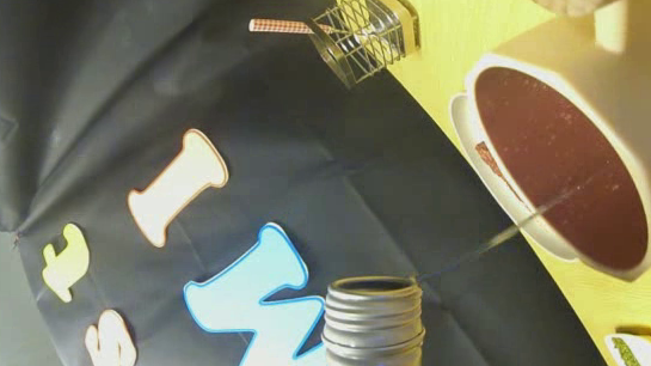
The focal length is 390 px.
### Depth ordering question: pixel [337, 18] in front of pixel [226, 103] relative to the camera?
yes

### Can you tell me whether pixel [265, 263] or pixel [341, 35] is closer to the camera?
pixel [341, 35]

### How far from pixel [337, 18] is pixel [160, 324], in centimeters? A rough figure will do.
76 cm

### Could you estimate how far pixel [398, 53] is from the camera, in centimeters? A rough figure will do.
39 cm

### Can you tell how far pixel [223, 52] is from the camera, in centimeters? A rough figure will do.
81 cm

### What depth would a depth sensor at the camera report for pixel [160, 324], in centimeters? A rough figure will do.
75 cm

